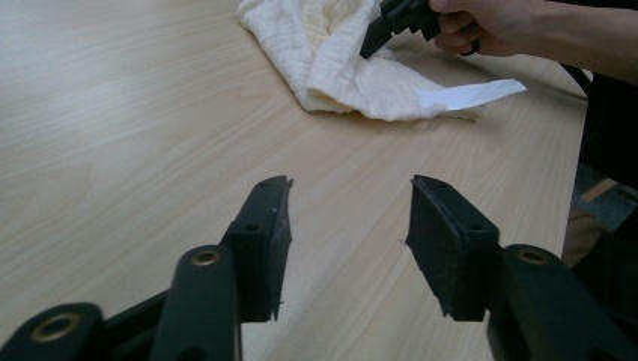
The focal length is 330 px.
[request] what is distance between the cloth at (339,68) and the spot at pixel (375,343)
In mm, please.
[reply] 198 mm
[request] Tell me the distance from the viewpoint to the cloth at (339,68). In mm, please.
[reply] 260 mm
[request] Depth check: which is nearer the camera, the spot at pixel (598,30) or the spot at pixel (95,268)?
[reply] the spot at pixel (95,268)
[request] Depth to the spot at pixel (477,336), please. In mm, please.
[reply] 168 mm
[request] Is the spot at pixel (375,343) nearer the camera than the spot at pixel (546,103), or is it the reverse?
[reply] the spot at pixel (375,343)
